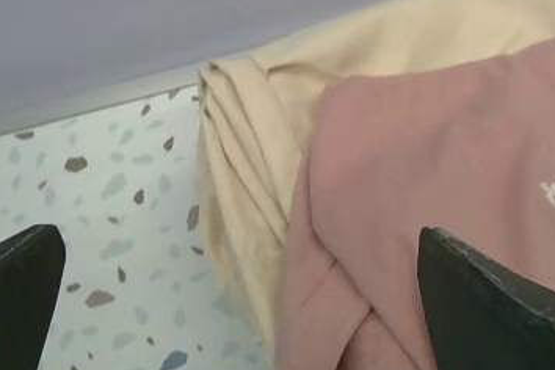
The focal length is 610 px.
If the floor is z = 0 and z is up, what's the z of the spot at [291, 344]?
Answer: 6.2 inches.
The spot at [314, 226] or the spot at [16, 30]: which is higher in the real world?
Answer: The spot at [314, 226].
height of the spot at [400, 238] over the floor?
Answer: 6.8 inches.
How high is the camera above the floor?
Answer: 16.0 inches.
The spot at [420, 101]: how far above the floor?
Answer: 5.2 inches.
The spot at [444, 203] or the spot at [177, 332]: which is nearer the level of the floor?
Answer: The spot at [177, 332].
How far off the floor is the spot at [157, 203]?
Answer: 0.0 inches.
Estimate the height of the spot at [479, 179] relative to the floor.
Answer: 5.8 inches.
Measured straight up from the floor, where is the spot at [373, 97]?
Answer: 5.6 inches.
